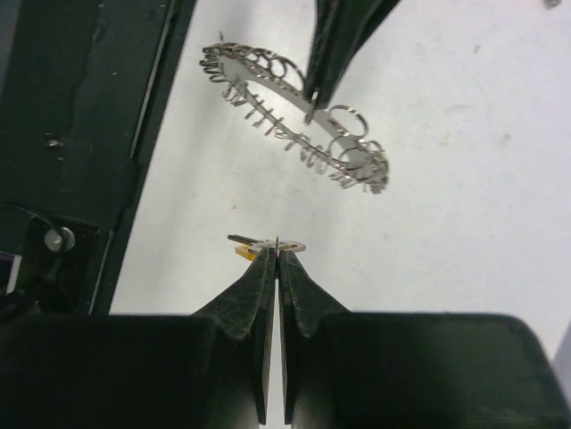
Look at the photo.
Looking at this photo, what's the depth of pixel (414, 254) (cm)?
Answer:
49.6 cm
If I'm looking through this camera, how far away is pixel (318, 101) (cm)?
Answer:
15.5 cm
Give the depth of pixel (213, 246) relative to the camera. Give it in cm.
Answer:
43.7 cm
What's the depth of pixel (386, 29) in this frame (cm)?
Answer:
42.6 cm
Which one is more in the foreground, pixel (74, 132) or pixel (397, 201)?
Answer:
pixel (74, 132)
